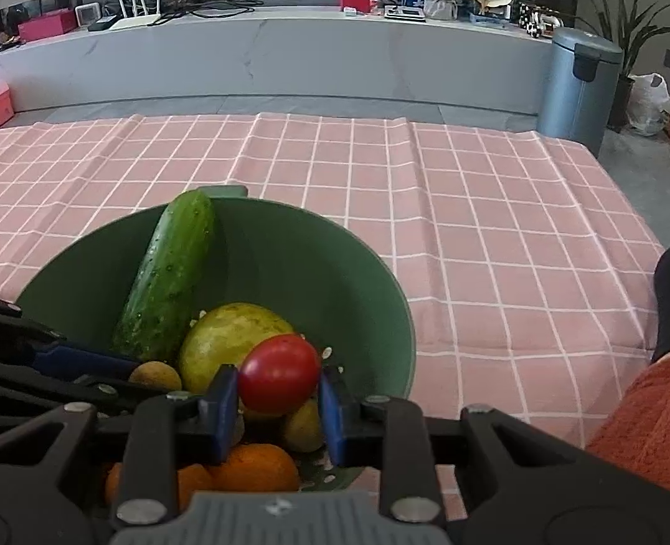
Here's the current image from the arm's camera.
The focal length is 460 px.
> What's the distance to the tomato at [280, 373] from the camera position (inches)? Round it. Don't use digits.
five inches
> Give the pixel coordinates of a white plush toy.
not in this picture
> Looking at this photo, what's the depth of pixel [609, 95] (inches)? Round it. Don't use digits.
forty-seven inches
> Depth reading at pixel [174, 50] (inches)? Round it. Don't use digits.
sixty inches
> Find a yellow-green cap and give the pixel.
not in view
